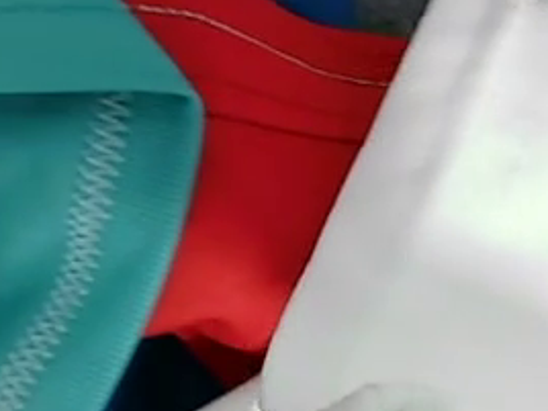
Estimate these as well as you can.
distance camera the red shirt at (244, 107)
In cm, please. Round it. Estimated at 16 cm.
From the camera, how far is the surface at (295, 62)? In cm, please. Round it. Estimated at 16 cm.
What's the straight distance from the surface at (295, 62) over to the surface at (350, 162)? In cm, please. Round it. Estimated: 2 cm.
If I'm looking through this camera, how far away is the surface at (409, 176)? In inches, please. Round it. Roughly 6 in from the viewpoint.
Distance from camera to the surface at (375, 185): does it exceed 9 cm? yes
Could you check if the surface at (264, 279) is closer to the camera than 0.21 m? yes
